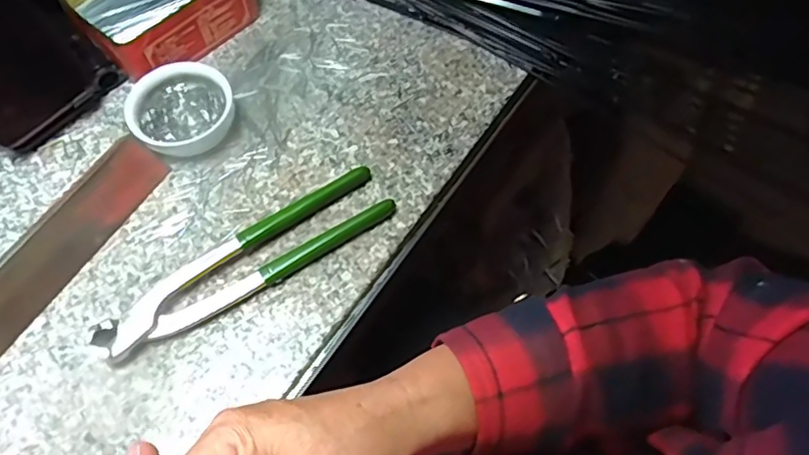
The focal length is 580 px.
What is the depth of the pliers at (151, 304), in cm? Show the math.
Opposite edges: (91, 340), (368, 180)
Real size parallel to the image plane: about 20.5 cm
Size in pixels = sqrt((368 - 91)^2 + (340 - 180)^2) = 320 px
Distance = focal length * real size / size in pixels = 580 * 20.5 / 320 = 37.2 cm
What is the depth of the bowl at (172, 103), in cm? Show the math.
Opposite edges: (123, 109), (236, 109)
Real size parallel to the image plane: about 8.0 cm
Size in pixels = 236 - 123 = 113 px
Distance = focal length * real size / size in pixels = 580 * 8.0 / 113 = 41.1 cm
